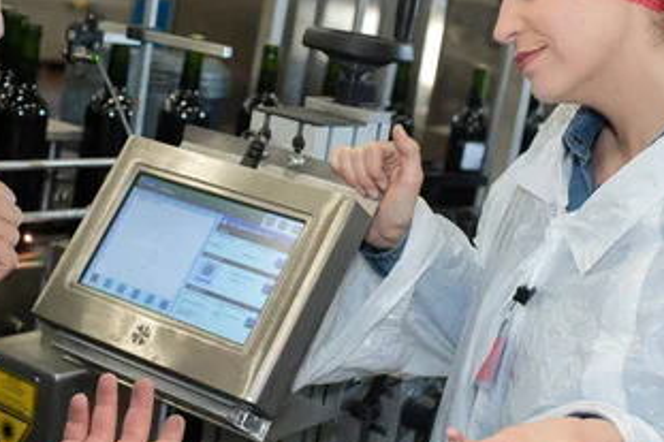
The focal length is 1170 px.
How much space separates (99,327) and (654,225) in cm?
64

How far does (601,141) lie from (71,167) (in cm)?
95

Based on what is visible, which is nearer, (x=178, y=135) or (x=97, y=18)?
(x=97, y=18)

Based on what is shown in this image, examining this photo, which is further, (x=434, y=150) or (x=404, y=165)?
(x=434, y=150)

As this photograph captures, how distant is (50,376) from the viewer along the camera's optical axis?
143 cm

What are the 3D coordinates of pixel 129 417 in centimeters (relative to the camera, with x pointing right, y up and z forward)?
(-21, -20, 121)

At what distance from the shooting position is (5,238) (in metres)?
1.29

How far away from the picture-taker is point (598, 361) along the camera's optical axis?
1.19 meters

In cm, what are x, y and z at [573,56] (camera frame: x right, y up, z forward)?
(26, 17, 124)

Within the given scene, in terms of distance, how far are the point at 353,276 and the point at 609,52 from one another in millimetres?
442

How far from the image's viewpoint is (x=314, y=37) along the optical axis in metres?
1.59

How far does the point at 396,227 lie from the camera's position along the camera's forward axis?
58.4 inches

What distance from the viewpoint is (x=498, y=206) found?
1527 mm

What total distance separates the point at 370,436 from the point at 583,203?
532 mm

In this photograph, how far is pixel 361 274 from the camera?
1.49 meters

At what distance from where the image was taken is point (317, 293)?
129 centimetres

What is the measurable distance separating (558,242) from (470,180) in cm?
99

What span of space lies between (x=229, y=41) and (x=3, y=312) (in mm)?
1105

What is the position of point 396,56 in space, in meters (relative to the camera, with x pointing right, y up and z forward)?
(0.09, 0.22, 1.57)

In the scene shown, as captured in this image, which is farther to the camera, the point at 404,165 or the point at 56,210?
the point at 56,210

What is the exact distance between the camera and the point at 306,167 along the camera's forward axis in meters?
1.50

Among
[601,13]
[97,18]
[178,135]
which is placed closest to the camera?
[601,13]

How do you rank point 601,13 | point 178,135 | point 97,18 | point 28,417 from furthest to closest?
point 178,135
point 97,18
point 28,417
point 601,13
